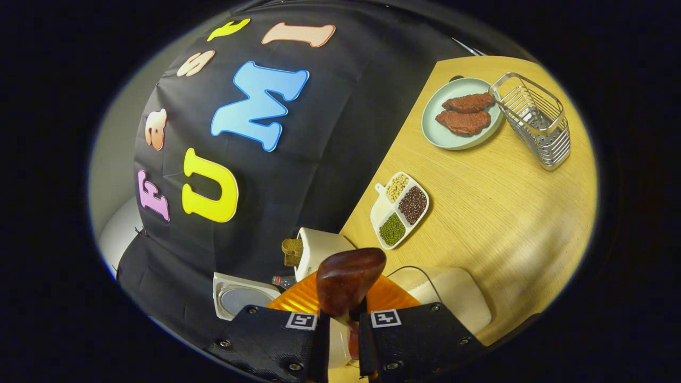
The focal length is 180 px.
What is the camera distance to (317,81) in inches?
17.64

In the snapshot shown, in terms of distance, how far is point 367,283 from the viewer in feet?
0.222

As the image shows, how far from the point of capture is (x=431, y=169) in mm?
327

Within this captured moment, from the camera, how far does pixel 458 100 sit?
0.808ft

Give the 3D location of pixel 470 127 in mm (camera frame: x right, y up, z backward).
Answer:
(235, 141, -224)

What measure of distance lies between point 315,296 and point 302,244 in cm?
36.1

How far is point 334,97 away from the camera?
48.4 cm

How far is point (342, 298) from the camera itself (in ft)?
0.227

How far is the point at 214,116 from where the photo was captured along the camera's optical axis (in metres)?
0.444

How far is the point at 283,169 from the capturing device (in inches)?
22.94

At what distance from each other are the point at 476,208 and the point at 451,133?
187 mm

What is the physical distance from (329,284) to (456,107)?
401mm

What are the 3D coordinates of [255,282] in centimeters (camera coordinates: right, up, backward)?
(-26.2, -29.9, -40.6)

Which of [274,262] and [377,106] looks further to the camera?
[274,262]

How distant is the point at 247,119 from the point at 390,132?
0.517 m

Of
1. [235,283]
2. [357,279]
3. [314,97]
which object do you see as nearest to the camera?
[357,279]

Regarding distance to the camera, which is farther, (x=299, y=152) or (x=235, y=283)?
(x=299, y=152)

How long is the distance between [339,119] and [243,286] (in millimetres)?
683

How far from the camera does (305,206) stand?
65.1 cm

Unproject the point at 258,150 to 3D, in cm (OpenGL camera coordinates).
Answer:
(-29.8, 18.4, -54.1)

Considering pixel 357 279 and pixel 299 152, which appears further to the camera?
pixel 299 152

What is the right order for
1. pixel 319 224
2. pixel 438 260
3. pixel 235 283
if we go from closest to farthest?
pixel 438 260 → pixel 235 283 → pixel 319 224

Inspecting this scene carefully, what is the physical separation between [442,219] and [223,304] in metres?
0.659
